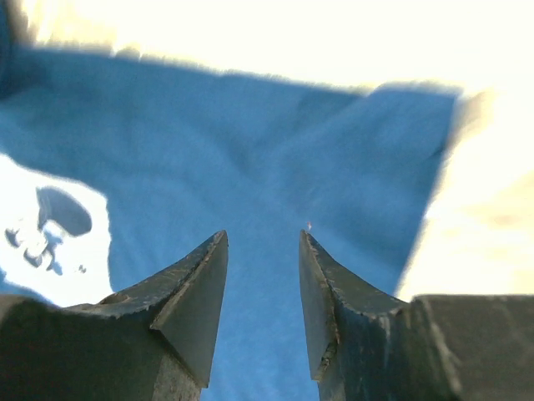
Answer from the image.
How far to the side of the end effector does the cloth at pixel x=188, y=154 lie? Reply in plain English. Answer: Measured left/right from the fingertips, the cloth at pixel x=188, y=154 sits 6.1 centimeters to the left.
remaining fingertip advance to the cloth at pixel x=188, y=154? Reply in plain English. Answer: The approach depth from the fingertips to the cloth at pixel x=188, y=154 is about 10.7 centimeters.
